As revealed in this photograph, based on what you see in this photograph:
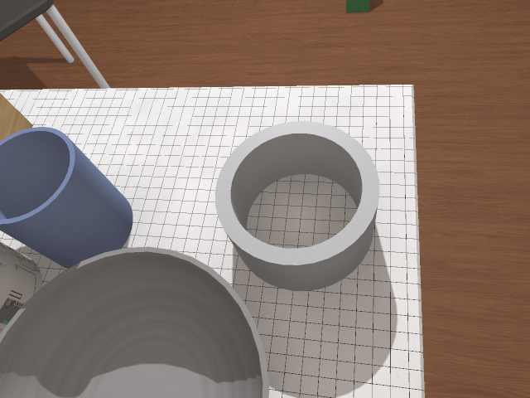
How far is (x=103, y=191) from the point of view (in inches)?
10.59

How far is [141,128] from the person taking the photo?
0.349m

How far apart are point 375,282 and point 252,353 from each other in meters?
0.088

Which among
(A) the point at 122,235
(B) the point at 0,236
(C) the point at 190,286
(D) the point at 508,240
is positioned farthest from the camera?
(D) the point at 508,240

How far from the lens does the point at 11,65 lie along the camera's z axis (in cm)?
180.0

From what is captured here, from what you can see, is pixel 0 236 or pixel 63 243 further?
pixel 0 236

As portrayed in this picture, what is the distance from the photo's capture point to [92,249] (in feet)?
0.908

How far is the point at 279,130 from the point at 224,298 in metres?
0.107

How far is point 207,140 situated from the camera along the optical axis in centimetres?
33.2

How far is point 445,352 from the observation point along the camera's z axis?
3.311ft

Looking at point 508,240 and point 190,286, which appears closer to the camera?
point 190,286

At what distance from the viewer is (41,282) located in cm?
29.0

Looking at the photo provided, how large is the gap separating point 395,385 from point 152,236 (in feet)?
0.595

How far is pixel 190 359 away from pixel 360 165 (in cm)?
15.1

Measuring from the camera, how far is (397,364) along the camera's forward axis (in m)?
0.235

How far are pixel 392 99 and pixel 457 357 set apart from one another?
2.920 feet

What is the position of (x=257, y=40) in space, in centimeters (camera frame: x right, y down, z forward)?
(-3.0, -61.0, 162.6)

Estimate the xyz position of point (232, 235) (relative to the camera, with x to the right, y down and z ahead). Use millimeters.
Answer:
(-18, 20, 235)

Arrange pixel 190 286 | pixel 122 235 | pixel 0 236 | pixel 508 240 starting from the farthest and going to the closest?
pixel 508 240
pixel 0 236
pixel 122 235
pixel 190 286

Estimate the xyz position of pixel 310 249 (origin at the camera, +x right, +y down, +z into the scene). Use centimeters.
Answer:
(2.4, 2.7, 22.4)

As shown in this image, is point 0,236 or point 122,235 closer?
point 122,235

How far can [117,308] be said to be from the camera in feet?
0.859

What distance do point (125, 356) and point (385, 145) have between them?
0.730 ft
